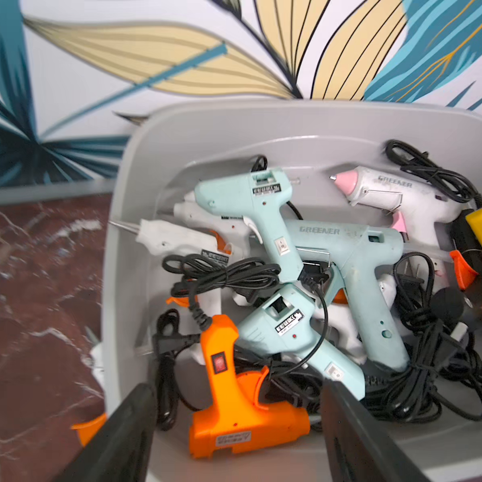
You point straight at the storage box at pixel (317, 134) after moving 10.1cm right and 4.5cm up.
